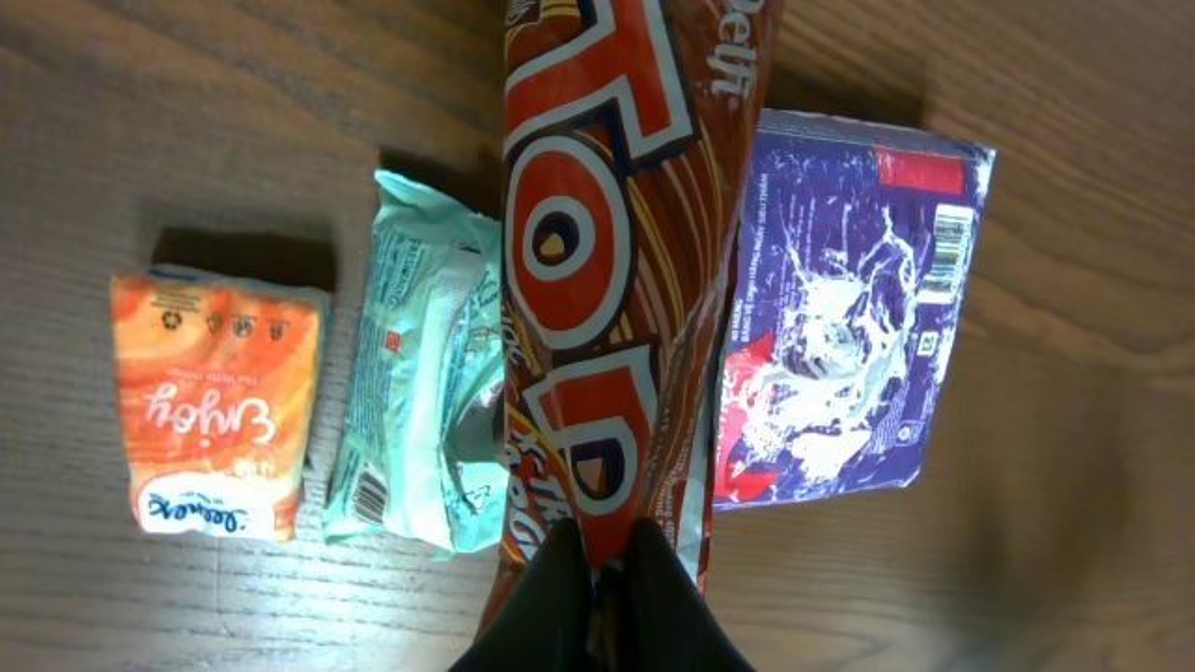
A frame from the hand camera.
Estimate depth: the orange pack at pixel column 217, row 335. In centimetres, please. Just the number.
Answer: 16.1
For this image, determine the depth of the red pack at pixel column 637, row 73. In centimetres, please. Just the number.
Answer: 8.3
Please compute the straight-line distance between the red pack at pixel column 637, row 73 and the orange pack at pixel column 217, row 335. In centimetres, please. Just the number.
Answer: 13.7
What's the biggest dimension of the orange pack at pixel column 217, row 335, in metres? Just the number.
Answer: 0.073
